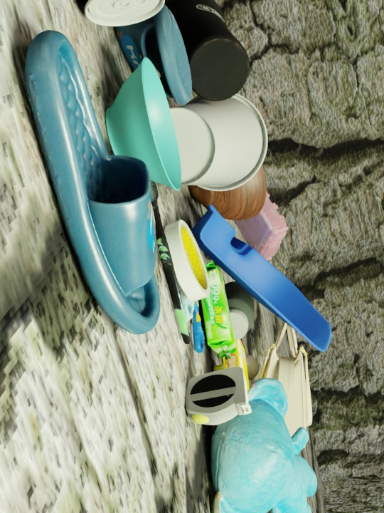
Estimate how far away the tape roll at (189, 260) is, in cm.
74.9
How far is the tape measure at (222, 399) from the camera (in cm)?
66.6
